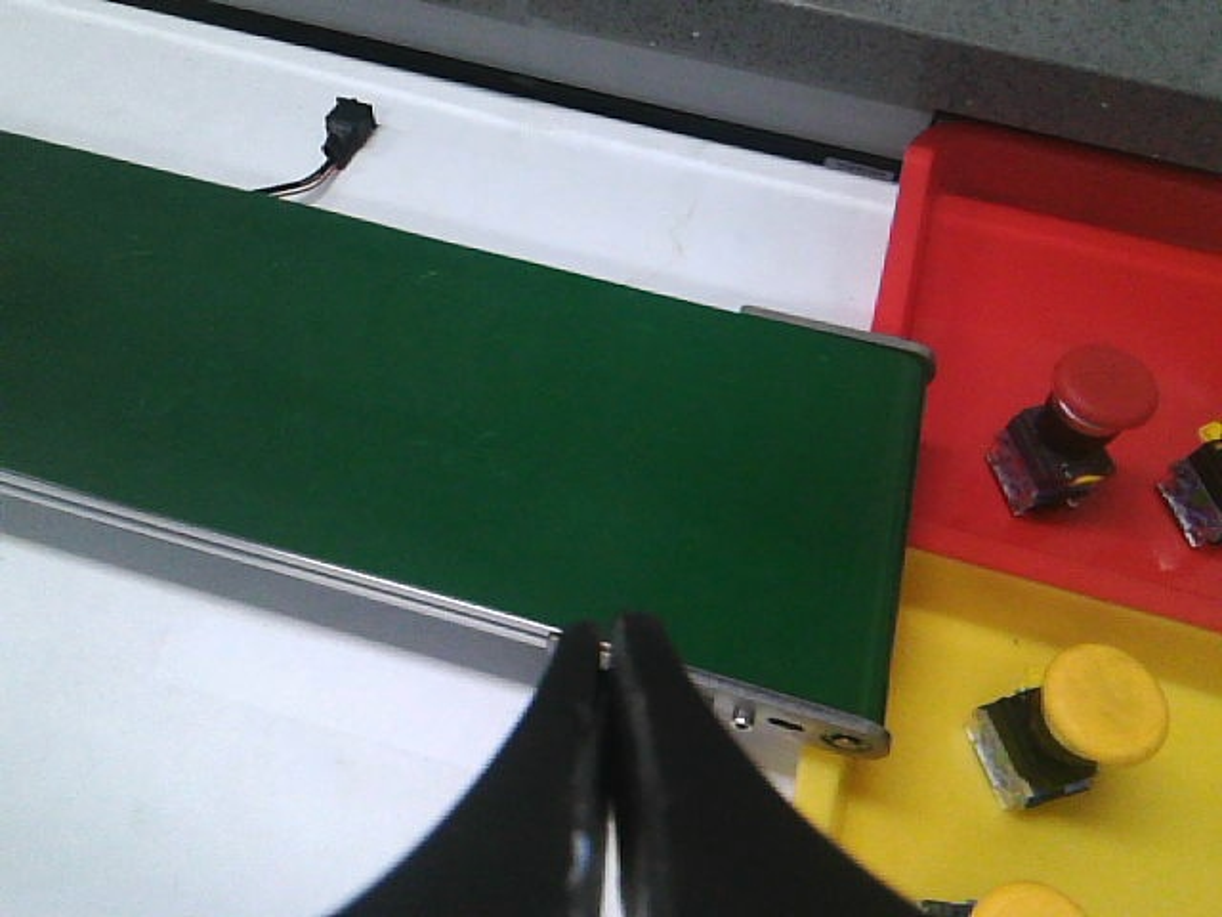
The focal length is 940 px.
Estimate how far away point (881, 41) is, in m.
0.444
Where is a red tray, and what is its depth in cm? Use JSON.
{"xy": [1037, 247], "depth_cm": 49.1}
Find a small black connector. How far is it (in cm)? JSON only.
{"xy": [350, 123], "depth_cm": 51.8}
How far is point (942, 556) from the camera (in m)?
0.365
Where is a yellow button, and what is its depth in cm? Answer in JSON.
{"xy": [1104, 705], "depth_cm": 28.9}
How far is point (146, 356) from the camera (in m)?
0.356
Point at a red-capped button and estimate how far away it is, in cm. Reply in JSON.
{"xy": [1104, 390], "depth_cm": 35.0}
